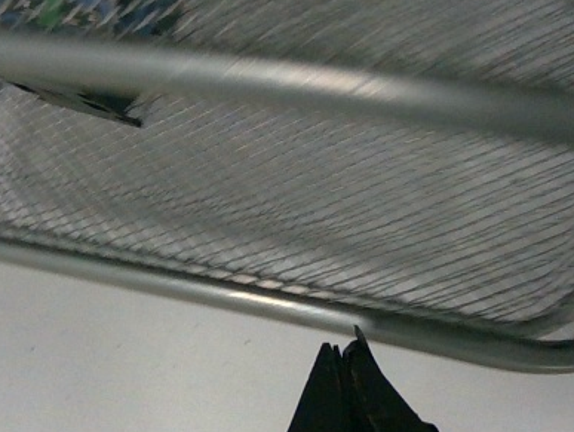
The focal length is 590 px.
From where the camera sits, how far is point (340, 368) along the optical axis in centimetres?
9.1

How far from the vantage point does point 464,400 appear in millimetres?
196

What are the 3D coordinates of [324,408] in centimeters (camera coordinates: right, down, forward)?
(0.5, 2.7, 8.2)

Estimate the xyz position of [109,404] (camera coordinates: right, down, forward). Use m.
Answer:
(-0.068, 0.072, 0.223)

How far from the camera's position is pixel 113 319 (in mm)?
229

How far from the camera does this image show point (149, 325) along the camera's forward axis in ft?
0.740

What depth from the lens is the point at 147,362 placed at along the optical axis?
8.79 inches

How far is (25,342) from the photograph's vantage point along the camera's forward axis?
0.233 meters

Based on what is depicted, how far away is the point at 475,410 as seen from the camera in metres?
0.196

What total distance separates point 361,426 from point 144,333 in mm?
160

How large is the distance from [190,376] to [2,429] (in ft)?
0.265

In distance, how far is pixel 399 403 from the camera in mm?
83

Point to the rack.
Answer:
(239, 82)

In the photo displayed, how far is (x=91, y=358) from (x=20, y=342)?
32mm
